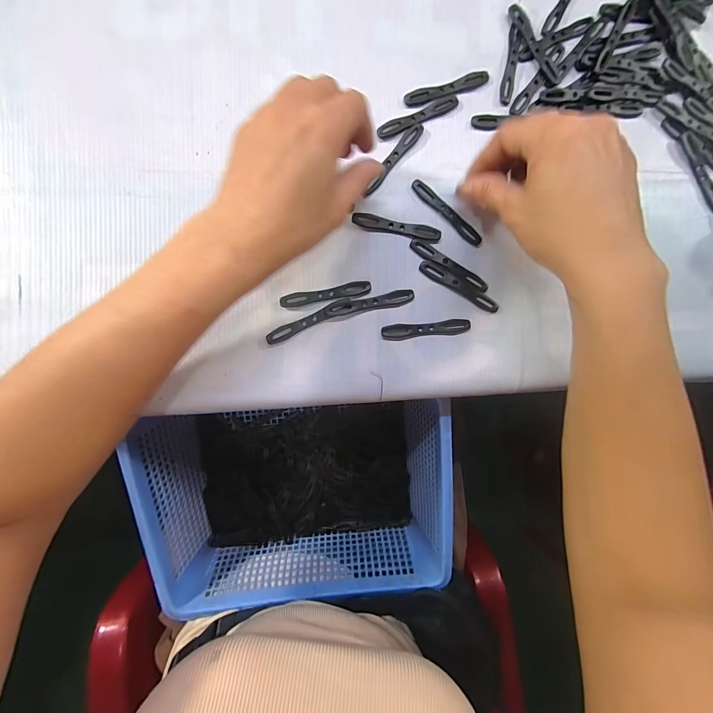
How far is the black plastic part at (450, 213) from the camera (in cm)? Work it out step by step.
Endpoints: (412, 182), (480, 244)
Physical span ≈ 7.1 cm
Span in pixels = √((480 − 412)² + (244 − 182)²) = 92 px
Focal length ≈ 320 px
Distance = focal length × physical span / span in pixels = 320 × 7.1 / 92 = 24.7 cm
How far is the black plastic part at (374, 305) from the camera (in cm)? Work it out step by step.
Endpoints: (324, 310), (414, 294)
Physical span ≈ 7.0 cm
Span in pixels = √((414 − 324)² + (310 − 294)²) = 91 px
Distance = focal length × physical span / span in pixels = 320 × 7.0 / 91 = 24.6 cm
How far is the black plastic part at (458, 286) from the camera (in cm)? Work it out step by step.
Endpoints: (420, 263), (498, 309)
Physical span ≈ 7.0 cm
Span in pixels = √((498 − 420)² + (309 − 263)²) = 91 px
Distance = focal length × physical span / span in pixels = 320 × 7.0 / 91 = 24.6 cm
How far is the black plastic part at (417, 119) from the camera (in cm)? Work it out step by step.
Endpoints: (377, 135), (458, 99)
Physical span ≈ 6.8 cm
Span in pixels = √((458 − 377)² + (135 − 99)²) = 89 px
Distance = focal length × physical span / span in pixels = 320 × 6.8 / 89 = 24.4 cm
